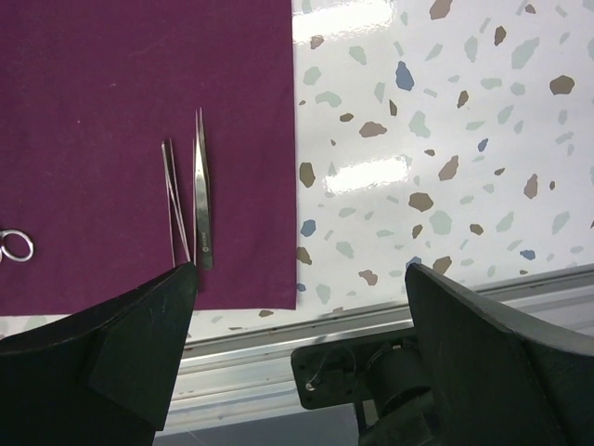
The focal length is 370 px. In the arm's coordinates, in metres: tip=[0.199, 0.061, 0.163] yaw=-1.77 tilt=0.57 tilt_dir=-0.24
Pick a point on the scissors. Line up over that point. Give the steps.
Scissors: at (5, 251)
Going straight down, the gripper lands at: (298, 193)
Gap right in the picture ≈ -0.246 m
Gap up in the picture ≈ -0.046 m
Picture right, in the arm's axes = (cos(yaw), sin(yaw)) = (cos(-1.77), sin(-1.77)) = (-0.198, -0.980)
Picture up, in the arm's axes = (-sin(yaw), cos(yaw)) = (0.980, -0.198)
Move = gap right · picture right + gap up · picture up = -0.246 · (-0.198, -0.980) + (-0.046) · (0.980, -0.198) = (0.004, 0.250) m
Goal = tip + move = (0.199, 0.061) + (0.004, 0.250) = (0.203, 0.311) m
Length of the move = √(0.004² + 0.250²) = 0.250 m
Lined up already (within 0.02 m)? 0.250 ≥ 0.02, so no
